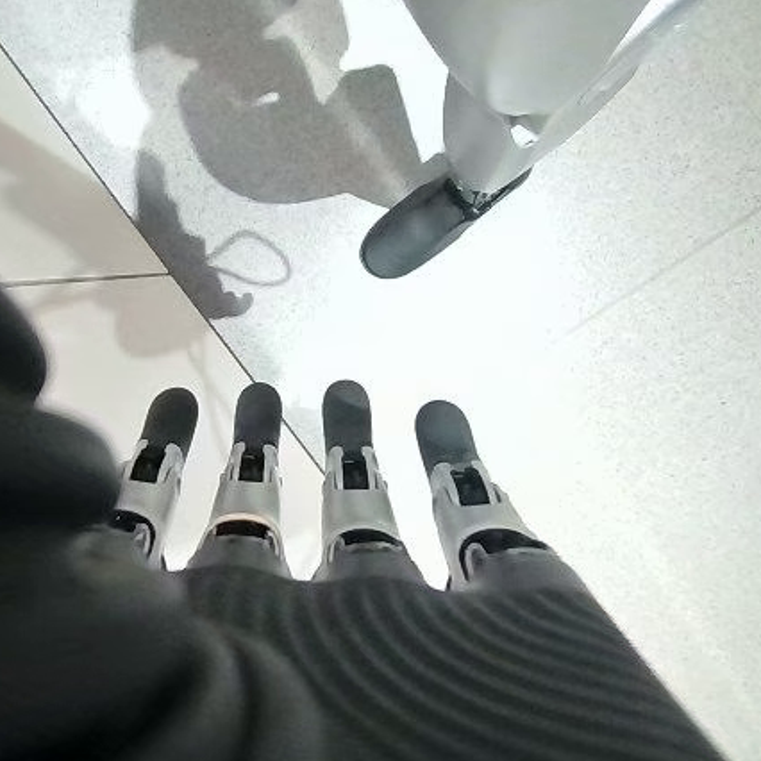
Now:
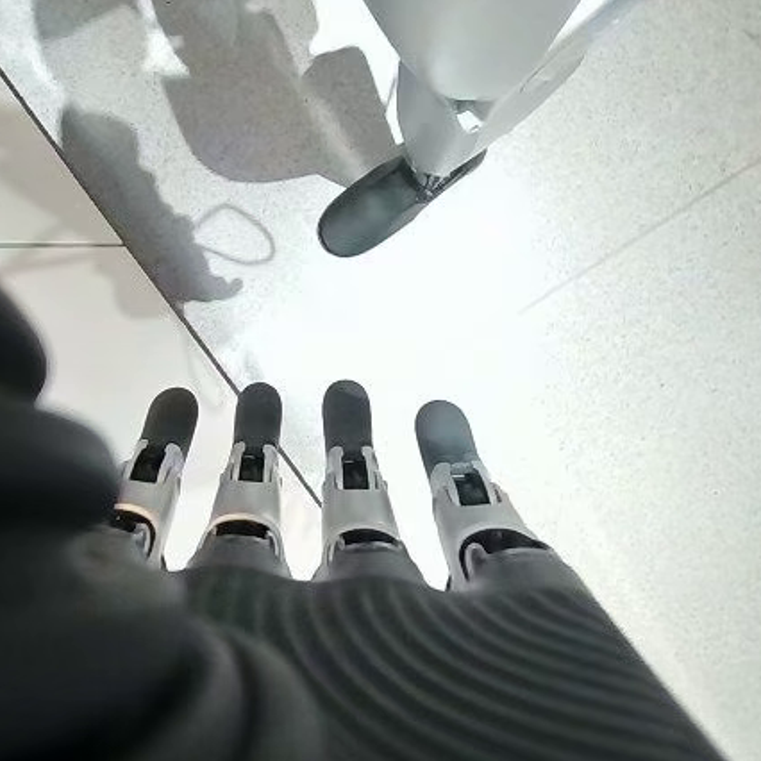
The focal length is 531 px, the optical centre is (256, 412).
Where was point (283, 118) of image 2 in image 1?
[323, 143]
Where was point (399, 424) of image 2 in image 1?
hidden
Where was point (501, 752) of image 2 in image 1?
on the gripper
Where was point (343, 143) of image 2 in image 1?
[385, 166]
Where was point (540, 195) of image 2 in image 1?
[589, 211]
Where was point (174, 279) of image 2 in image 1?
[214, 305]
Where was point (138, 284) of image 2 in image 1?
[183, 312]
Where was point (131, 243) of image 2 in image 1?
[176, 273]
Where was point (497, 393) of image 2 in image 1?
[548, 414]
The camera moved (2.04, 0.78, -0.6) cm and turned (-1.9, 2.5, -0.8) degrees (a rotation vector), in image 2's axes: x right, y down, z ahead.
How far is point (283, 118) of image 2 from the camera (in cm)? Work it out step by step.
Same point in image 1: (323, 143)
Lens distortion: small
With the camera's turn undone = (323, 143) rotated by (1.9, -2.5, 0.8) degrees = (304, 123)
Shift in x = 304 - 283 = 21 px
Pixels from centre = 304 - 256 = 48 px
Depth = (focal length · move right - pixels from centre · move ahead) / shift = (531 · 2.04 - 48 · (-0.6)) / 21 = (1083.24 - (-28.8)) / 21 = 1112.04 / 21 = 53.0 cm
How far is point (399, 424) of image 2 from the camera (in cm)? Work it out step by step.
Same point in image 1: hidden, so can't triangulate
Estimated depth ≈ 60.7 cm
